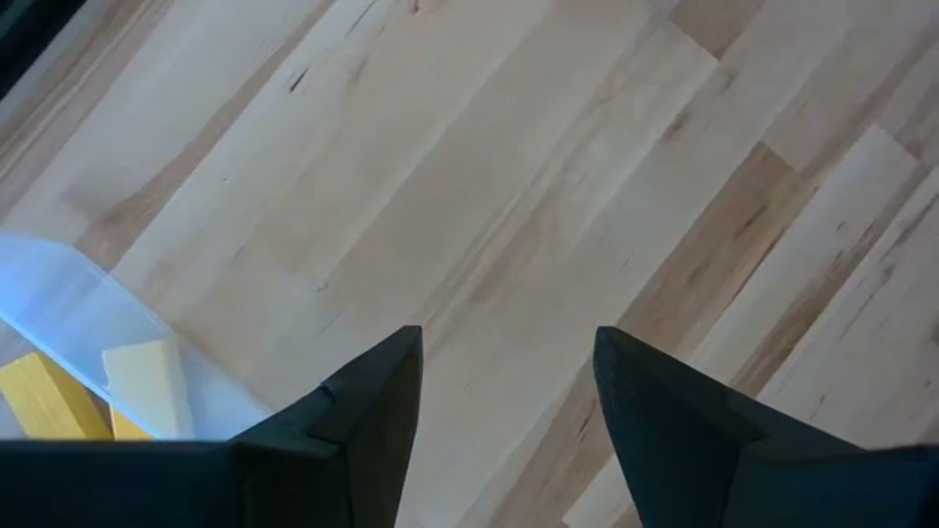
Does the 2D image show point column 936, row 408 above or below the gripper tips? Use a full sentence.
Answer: In the 2D image, point column 936, row 408 is below the gripper tips.
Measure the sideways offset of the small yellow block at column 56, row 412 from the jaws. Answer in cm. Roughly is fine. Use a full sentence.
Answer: With respect to the gripper tips, the lateral displacement of the small yellow block at column 56, row 412 is 21 centimetres to the left.
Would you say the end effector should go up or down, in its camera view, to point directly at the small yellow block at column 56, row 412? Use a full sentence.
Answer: From the wrist cam's viewpoint, getting the tool on the small yellow block at column 56, row 412 means going down.
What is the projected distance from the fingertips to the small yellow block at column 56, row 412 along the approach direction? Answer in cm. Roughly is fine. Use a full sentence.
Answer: The small yellow block at column 56, row 412 lies ahead of the gripper tips, along the gripper axis, by 9 centimetres.
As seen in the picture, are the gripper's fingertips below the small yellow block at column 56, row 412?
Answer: No.
